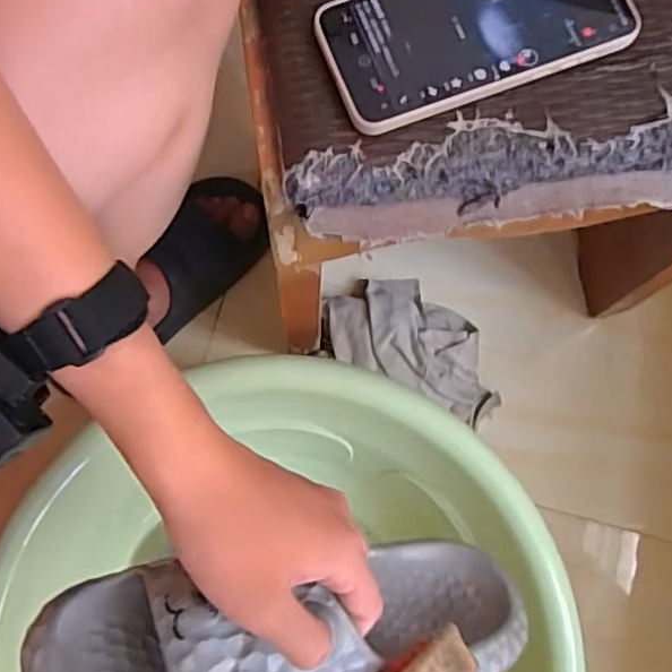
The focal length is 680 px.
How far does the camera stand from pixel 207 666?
315 millimetres

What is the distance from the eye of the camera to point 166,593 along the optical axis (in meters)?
0.337

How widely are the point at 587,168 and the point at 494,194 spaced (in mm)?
52

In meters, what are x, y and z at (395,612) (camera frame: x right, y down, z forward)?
(0.037, 0.173, 0.427)

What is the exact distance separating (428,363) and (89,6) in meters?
0.500

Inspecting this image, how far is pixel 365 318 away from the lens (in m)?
0.737

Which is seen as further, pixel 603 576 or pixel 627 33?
pixel 603 576

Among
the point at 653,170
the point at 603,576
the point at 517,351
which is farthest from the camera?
the point at 517,351

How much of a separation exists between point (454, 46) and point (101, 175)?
19.9 cm

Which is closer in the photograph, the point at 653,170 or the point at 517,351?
the point at 653,170

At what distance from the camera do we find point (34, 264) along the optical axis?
0.903 ft

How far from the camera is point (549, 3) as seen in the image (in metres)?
0.382

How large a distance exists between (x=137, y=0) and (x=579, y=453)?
0.637m

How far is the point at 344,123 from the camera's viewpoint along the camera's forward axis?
0.373 m

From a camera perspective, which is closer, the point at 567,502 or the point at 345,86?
the point at 345,86

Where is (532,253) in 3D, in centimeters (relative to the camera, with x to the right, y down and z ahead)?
(22.9, -9.6, 81.1)

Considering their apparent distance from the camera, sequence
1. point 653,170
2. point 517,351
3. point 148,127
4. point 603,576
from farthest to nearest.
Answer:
1. point 517,351
2. point 603,576
3. point 653,170
4. point 148,127

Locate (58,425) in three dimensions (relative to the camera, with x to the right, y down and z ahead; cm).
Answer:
(-30.8, 10.0, 74.8)

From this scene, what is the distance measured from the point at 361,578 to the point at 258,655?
0.201ft

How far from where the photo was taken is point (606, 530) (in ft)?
2.397

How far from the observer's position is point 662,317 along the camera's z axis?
0.796 m

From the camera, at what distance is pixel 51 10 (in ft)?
0.934

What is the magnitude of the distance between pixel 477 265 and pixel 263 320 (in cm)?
25.9
